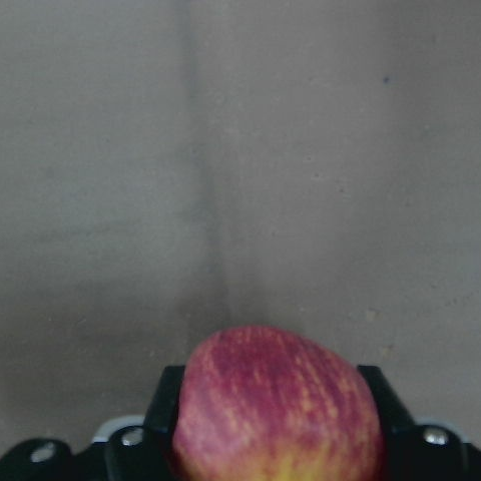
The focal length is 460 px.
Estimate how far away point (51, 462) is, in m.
0.103
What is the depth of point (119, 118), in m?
0.142
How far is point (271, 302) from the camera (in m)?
0.150
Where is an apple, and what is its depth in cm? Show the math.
Position in the image: (275, 408)
Opposite edges: (179, 403), (374, 403)
Size in pixels = 374 - 179 = 195 px
Real size: about 4.7 cm
Depth = focal length * real size / size in pixels = 460 * 4.7 / 195 = 11.1 cm
